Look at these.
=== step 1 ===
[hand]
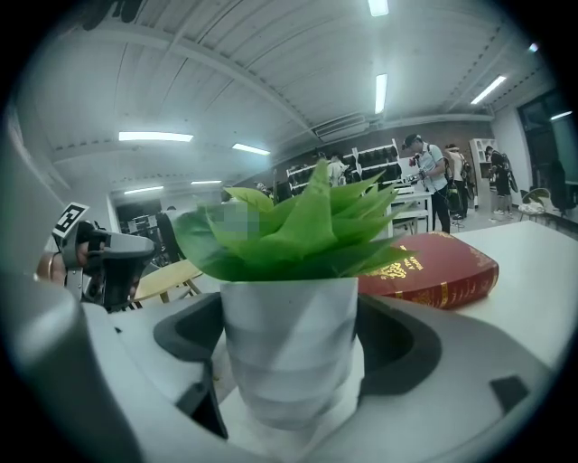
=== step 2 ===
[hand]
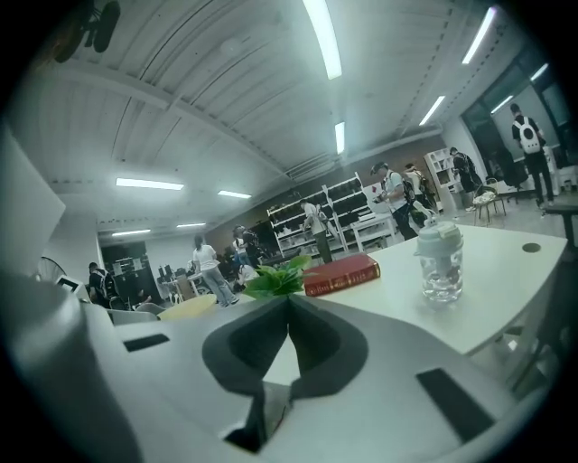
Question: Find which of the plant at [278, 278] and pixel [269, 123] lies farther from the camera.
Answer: pixel [269, 123]

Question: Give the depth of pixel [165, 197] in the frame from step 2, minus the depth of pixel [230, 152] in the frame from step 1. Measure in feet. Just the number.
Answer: -2.3

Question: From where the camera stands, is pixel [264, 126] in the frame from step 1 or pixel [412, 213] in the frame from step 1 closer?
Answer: pixel [412, 213] in the frame from step 1

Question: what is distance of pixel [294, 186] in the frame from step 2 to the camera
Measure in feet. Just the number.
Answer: 14.8

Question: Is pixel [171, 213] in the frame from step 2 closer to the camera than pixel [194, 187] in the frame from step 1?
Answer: yes

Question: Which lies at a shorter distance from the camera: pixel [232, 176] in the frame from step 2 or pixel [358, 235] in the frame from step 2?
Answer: pixel [358, 235] in the frame from step 2

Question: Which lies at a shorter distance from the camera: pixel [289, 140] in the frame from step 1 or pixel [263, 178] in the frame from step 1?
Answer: pixel [289, 140] in the frame from step 1

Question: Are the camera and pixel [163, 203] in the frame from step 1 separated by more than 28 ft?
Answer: no

